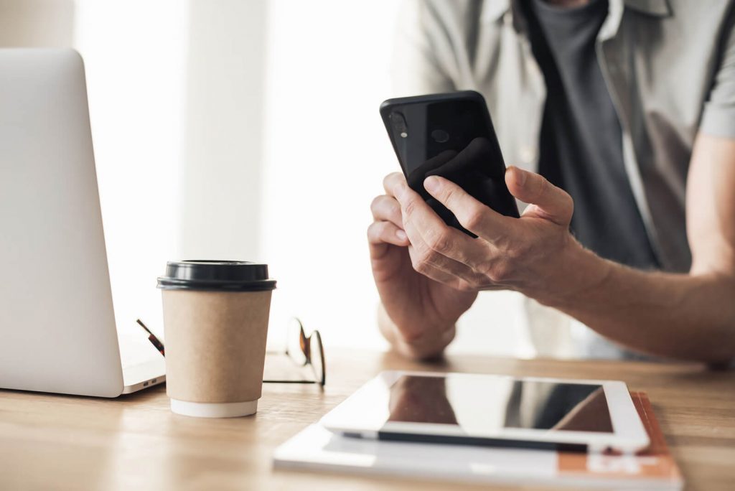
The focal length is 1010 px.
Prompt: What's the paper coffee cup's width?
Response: Approx. 0.070 m

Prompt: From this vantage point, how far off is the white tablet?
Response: Approx. 0.697 m

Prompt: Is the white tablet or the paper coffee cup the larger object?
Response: The white tablet

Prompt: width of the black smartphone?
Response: Approx. 0.087 m

